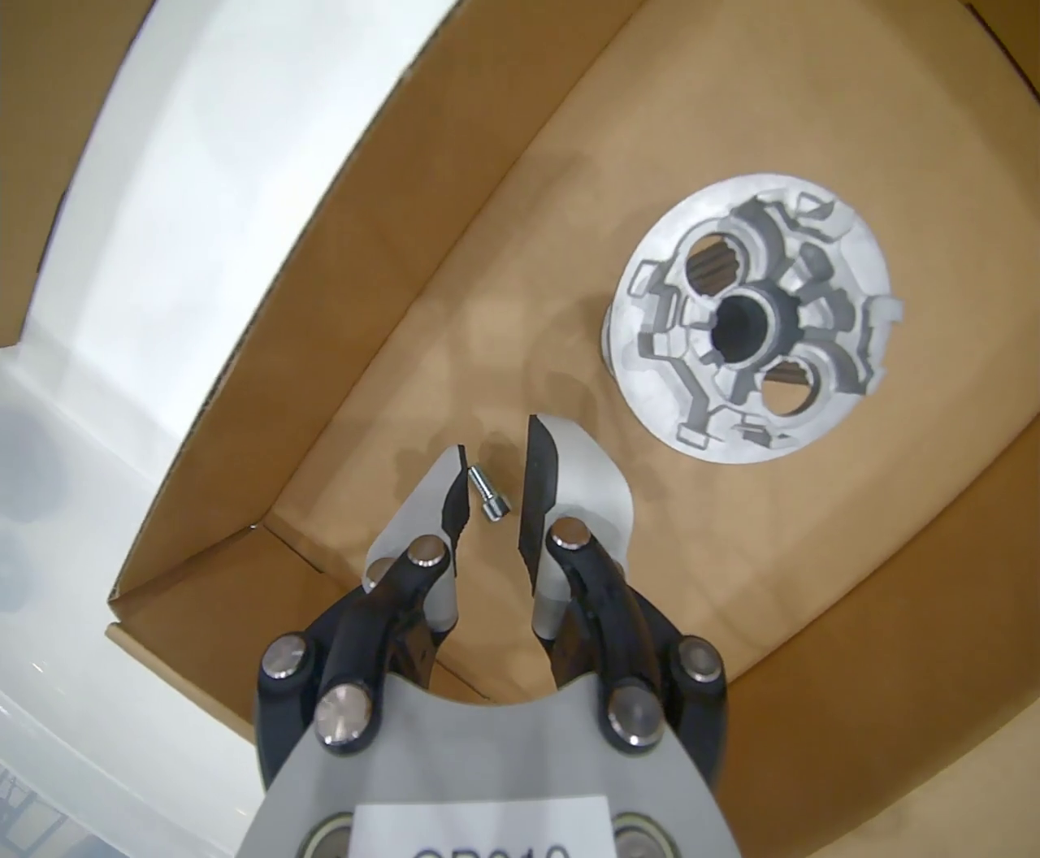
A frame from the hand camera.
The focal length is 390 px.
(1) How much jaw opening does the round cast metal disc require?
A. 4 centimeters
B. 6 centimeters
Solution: B. 6 centimeters
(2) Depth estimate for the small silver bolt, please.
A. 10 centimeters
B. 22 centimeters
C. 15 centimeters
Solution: C. 15 centimeters
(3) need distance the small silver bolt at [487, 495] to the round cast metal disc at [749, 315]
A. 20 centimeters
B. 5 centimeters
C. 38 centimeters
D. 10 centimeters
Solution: D. 10 centimeters
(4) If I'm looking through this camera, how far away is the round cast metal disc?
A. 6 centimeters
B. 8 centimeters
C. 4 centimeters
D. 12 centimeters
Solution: B. 8 centimeters
